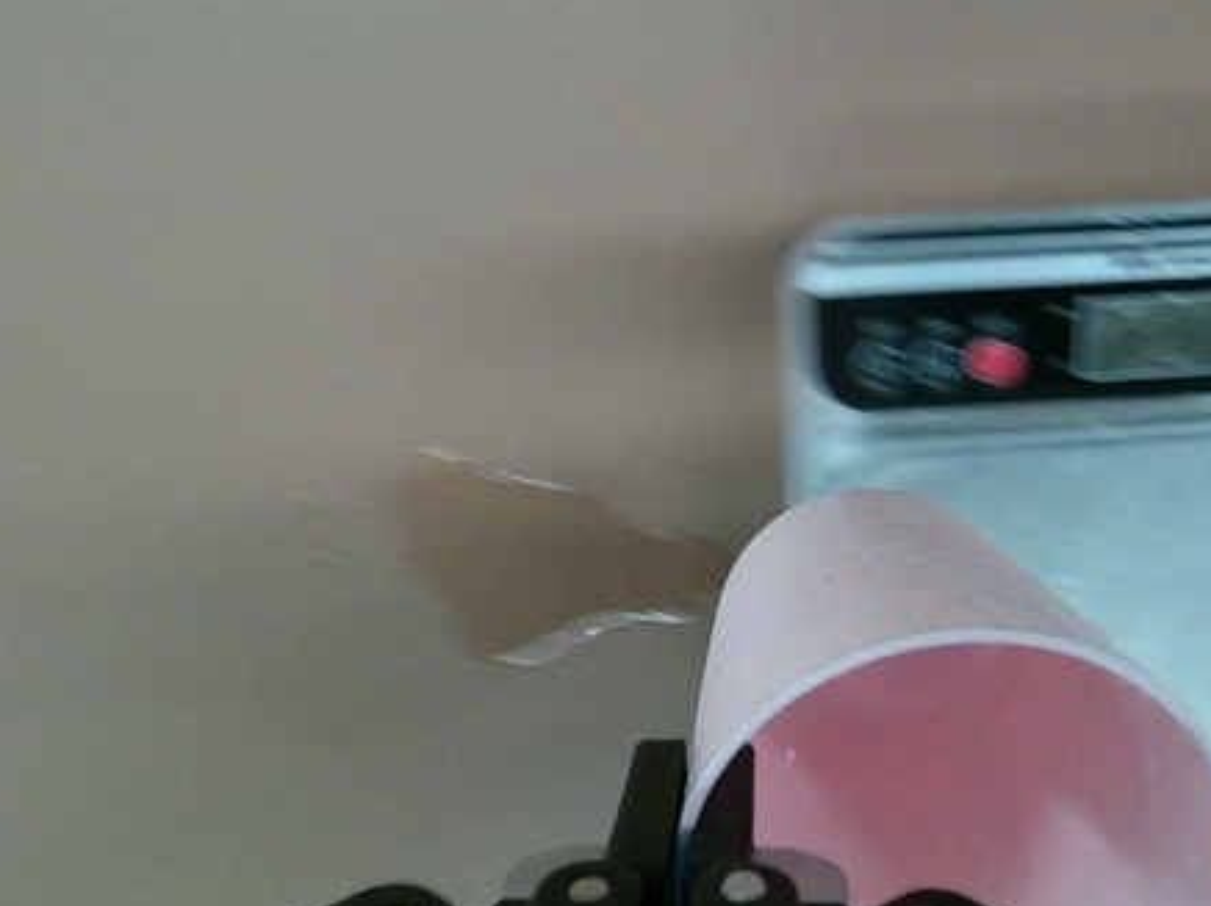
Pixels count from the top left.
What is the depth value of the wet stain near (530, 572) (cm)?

Somewhere near 31.8 centimetres.

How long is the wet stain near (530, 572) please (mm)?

About 90 millimetres, I think.

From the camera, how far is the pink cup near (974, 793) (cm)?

20.2 centimetres, roughly.

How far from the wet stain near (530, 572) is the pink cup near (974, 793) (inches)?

Estimated: 6.3 inches.

